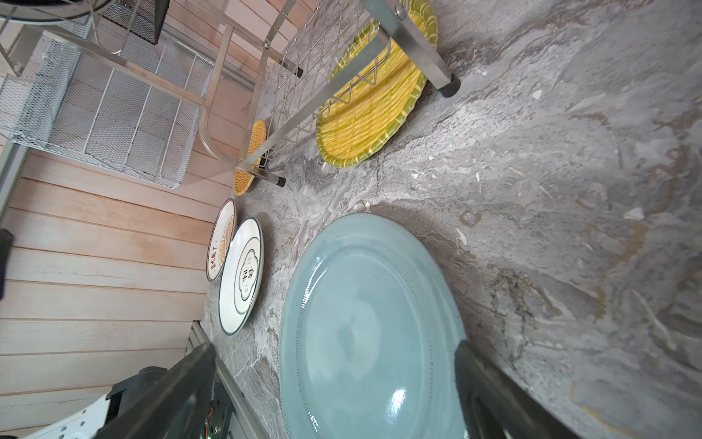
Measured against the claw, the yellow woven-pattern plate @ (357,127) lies right.
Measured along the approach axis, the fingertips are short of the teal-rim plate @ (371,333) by 8.5 centimeters.
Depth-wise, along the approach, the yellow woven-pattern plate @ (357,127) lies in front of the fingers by 24.2 centimeters.
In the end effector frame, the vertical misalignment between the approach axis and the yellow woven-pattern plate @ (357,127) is 4.4 centimeters up.
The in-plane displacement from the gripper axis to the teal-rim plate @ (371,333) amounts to 3.5 centimeters right and 9.3 centimeters down.
